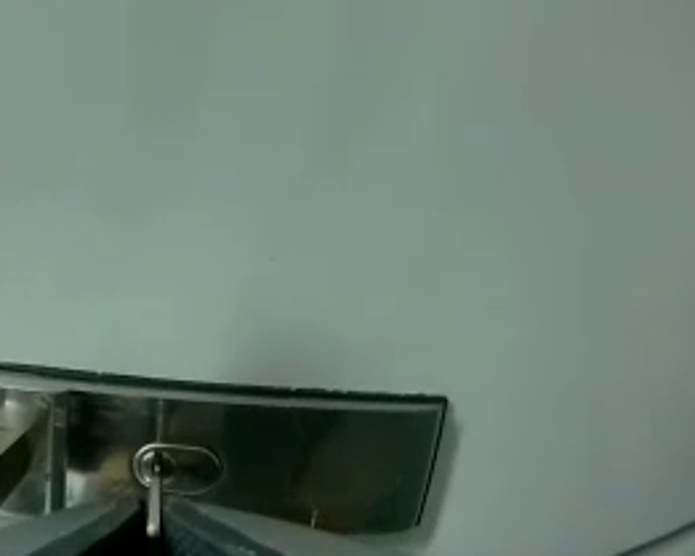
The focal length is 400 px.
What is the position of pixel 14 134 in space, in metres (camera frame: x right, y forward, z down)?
(-0.136, 0.128, -0.068)

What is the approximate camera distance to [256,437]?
0.163 metres

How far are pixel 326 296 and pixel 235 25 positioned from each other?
133 millimetres

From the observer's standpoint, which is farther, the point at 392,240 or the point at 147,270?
the point at 392,240

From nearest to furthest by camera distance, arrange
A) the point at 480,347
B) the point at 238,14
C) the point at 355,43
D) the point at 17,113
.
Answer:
the point at 17,113, the point at 238,14, the point at 355,43, the point at 480,347

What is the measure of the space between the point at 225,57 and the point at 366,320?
0.446 feet

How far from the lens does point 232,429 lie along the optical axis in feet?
0.519

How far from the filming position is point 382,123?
198 millimetres

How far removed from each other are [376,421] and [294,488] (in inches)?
1.88

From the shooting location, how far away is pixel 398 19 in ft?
0.679

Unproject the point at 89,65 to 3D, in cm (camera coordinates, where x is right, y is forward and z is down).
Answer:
(-10.5, 14.3, -10.0)

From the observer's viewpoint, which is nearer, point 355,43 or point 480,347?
point 355,43

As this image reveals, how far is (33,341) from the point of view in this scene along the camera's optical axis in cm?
13.1

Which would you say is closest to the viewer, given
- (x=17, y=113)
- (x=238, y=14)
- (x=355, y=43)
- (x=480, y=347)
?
(x=17, y=113)

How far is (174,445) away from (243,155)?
129mm

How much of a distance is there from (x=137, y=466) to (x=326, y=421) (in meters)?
0.085

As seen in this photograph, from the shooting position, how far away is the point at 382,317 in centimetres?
19.6

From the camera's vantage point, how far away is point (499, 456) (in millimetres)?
233

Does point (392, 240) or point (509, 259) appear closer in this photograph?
point (392, 240)

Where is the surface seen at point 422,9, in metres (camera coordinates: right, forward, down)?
(0.050, 0.214, -0.143)

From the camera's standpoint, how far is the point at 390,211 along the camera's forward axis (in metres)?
0.198

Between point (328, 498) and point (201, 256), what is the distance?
0.414ft

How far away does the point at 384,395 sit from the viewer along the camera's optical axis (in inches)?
7.76
